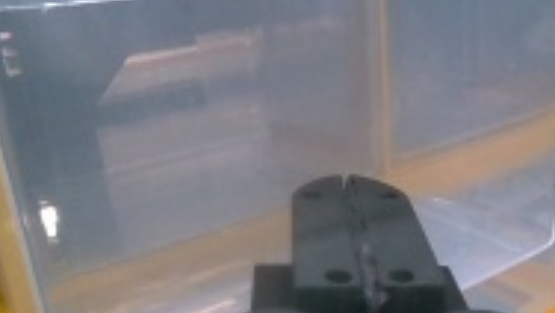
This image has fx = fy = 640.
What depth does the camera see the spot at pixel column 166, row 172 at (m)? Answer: Maybe 0.113 metres.
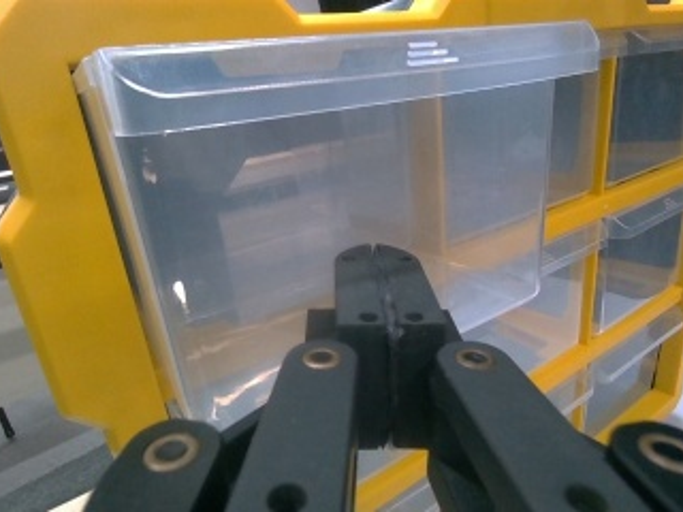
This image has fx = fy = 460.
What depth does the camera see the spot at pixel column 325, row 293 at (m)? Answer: Maybe 0.137 metres.
